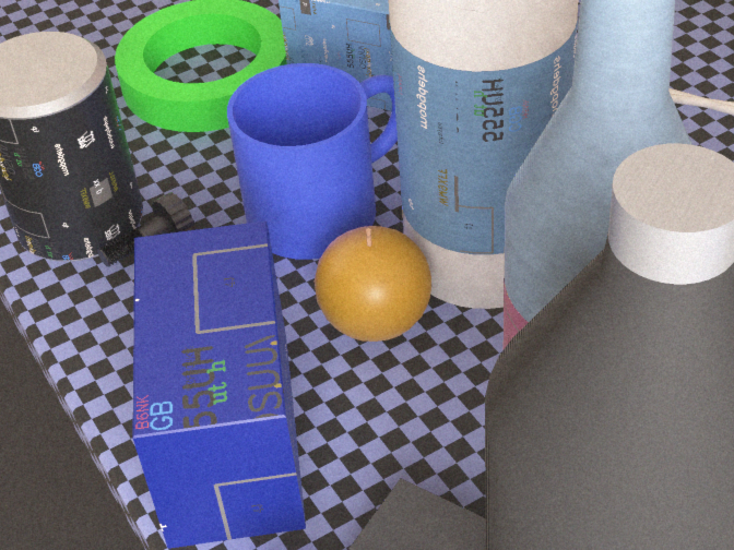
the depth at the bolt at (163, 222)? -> 730 mm
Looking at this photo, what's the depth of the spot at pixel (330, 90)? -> 730 mm
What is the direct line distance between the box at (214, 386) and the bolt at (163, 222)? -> 195 mm
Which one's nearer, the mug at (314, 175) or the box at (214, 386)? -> The box
